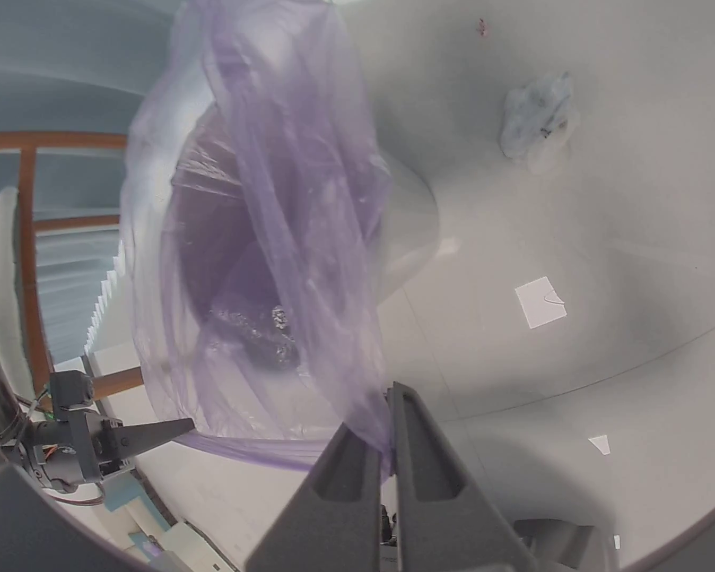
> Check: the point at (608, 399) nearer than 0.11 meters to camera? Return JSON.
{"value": false}
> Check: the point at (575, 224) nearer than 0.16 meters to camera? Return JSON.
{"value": false}
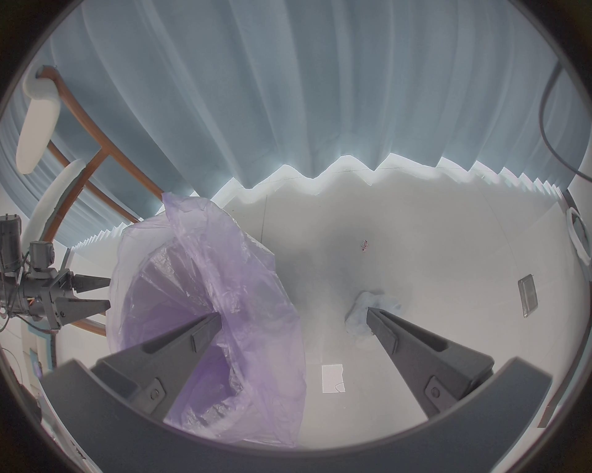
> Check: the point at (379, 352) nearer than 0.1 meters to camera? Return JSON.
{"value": false}
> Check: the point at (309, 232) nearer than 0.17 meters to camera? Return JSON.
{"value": false}
